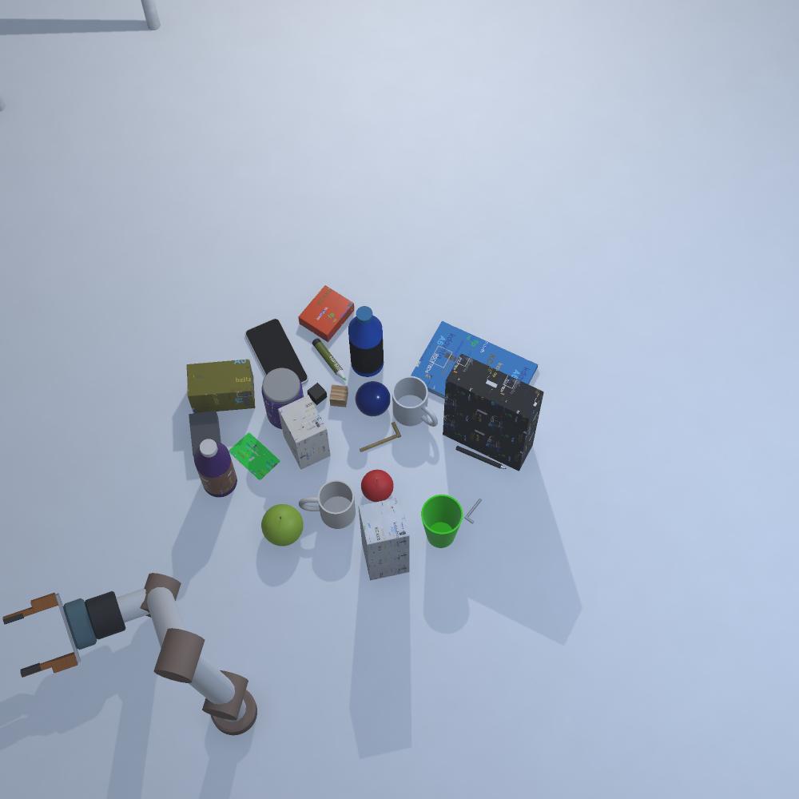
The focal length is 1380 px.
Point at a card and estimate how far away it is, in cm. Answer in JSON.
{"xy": [254, 456], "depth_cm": 259.1}
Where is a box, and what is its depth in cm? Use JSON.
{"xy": [304, 431], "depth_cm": 247.4}
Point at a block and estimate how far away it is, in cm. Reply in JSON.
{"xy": [317, 393], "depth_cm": 261.7}
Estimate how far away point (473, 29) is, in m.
3.01
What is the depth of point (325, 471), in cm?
257.9
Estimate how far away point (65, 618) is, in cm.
236.5
